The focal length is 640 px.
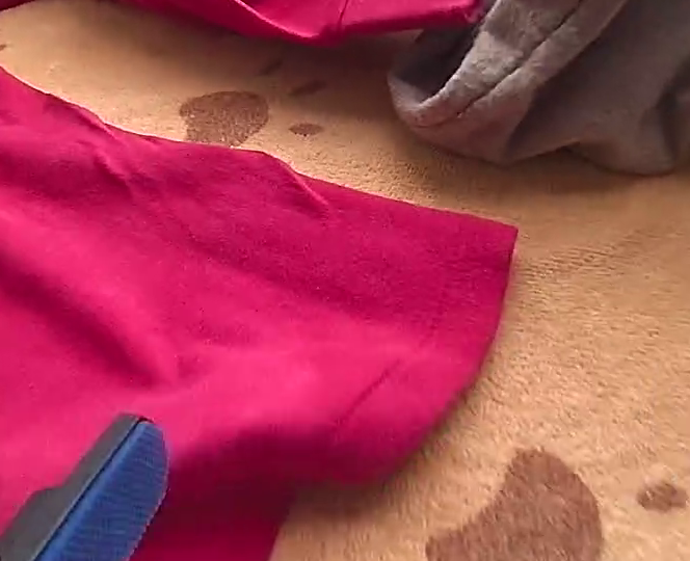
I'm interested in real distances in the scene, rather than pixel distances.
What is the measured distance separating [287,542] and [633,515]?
8.4 cm

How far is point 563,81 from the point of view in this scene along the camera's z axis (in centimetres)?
18.7

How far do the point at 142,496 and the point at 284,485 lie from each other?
0.051m

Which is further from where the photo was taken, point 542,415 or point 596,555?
point 542,415

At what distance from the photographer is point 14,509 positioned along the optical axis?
122 mm

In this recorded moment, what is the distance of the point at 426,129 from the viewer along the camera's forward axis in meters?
0.203

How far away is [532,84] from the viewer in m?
0.180

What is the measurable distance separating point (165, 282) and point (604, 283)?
0.132 metres

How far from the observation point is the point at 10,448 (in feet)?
0.466

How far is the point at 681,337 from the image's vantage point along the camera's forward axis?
0.537 ft

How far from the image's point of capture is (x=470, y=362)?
0.157 metres

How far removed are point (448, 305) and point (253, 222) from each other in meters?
0.066

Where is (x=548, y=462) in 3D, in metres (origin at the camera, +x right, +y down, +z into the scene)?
(0.049, 0.046, 0.149)

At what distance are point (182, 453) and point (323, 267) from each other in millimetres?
76

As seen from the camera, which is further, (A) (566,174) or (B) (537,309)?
(A) (566,174)

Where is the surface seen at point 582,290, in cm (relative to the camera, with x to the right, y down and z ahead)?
(6.9, 0.3, 17.8)

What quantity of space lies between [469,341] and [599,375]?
0.122 feet

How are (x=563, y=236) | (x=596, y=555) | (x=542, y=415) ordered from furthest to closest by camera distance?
(x=563, y=236) > (x=542, y=415) > (x=596, y=555)

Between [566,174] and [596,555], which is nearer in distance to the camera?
[596,555]

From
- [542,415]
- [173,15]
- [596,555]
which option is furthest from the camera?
[173,15]

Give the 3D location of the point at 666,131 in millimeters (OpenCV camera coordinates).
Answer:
(109, -50, 195)

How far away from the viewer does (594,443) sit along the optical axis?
0.150 metres

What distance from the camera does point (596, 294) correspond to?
0.579ft
